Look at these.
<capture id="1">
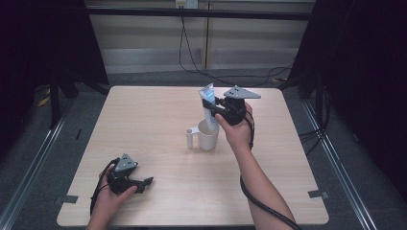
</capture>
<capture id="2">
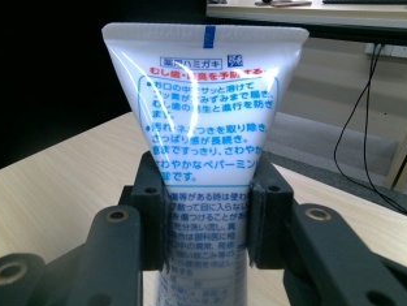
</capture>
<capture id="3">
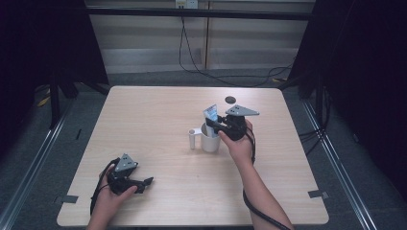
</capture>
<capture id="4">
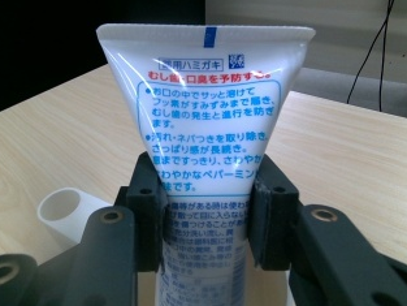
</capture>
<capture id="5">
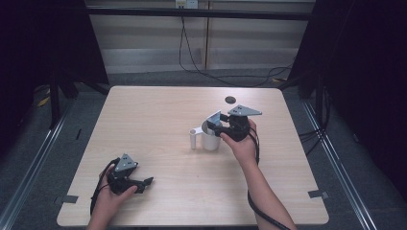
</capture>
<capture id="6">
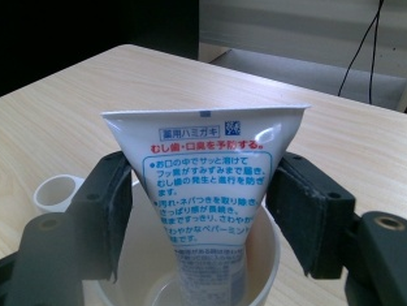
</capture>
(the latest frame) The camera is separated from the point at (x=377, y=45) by 1.217 meters.
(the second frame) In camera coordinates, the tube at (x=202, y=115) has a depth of 0.081 meters.
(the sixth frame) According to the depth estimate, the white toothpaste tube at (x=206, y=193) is 0.081 meters from the camera.
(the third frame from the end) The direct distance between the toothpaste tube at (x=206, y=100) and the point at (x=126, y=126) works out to 0.302 meters.
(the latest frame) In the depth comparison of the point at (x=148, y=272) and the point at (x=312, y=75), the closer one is the point at (x=148, y=272).
